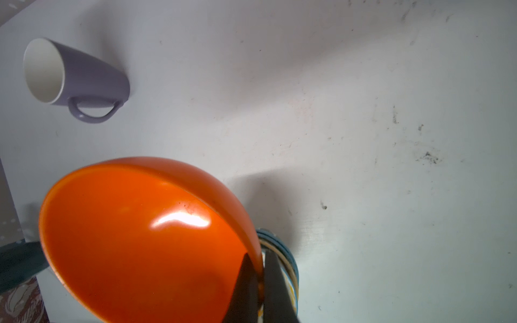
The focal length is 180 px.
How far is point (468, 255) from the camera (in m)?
0.234
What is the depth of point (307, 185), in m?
0.275
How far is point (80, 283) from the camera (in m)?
0.101
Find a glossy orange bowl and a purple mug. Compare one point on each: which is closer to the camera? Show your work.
Glossy orange bowl: pixel (140, 240), depth: about 11.9 cm
Purple mug: pixel (75, 81), depth: about 24.7 cm
Depths: 11.9 < 24.7
Closer: glossy orange bowl
